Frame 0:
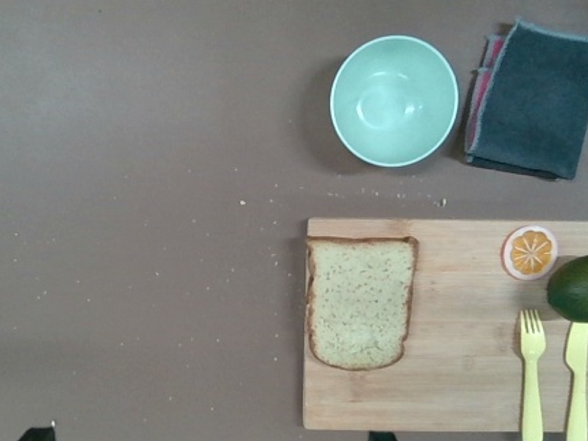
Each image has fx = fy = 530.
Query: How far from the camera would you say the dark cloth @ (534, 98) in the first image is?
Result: approximately 0.555 metres
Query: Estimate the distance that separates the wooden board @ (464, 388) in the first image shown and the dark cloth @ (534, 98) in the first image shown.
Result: approximately 0.314 metres
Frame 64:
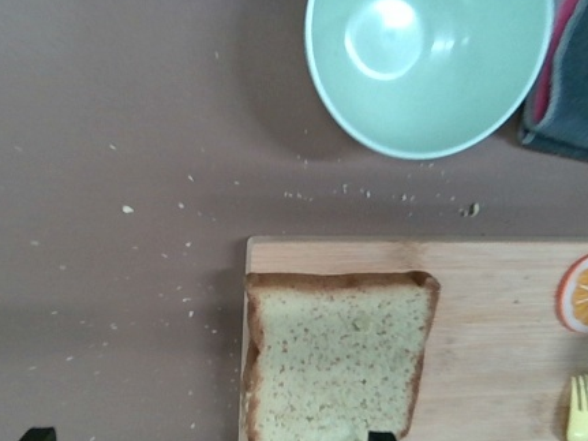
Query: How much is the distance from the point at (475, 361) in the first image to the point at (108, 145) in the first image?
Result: approximately 0.460 metres
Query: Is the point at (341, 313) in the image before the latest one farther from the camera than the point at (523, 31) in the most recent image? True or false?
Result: true
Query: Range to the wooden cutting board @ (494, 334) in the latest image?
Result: approximately 0.353 metres
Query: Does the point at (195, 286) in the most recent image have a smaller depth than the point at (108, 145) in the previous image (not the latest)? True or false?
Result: true
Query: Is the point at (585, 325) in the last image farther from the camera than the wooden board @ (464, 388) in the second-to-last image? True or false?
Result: false
